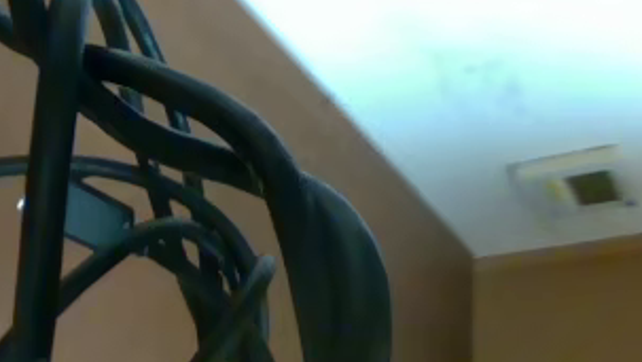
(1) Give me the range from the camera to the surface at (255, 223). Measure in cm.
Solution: 61.1 centimetres, roughly.
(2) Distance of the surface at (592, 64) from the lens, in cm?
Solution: Looks like 67.5 centimetres.
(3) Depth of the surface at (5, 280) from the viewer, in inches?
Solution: The camera is 15.9 inches from the surface at (5, 280).
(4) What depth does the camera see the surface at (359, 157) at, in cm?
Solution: Approximately 80.5 centimetres.
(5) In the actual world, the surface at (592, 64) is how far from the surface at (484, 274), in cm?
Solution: 47.6 centimetres
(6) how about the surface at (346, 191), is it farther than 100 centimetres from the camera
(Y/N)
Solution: N
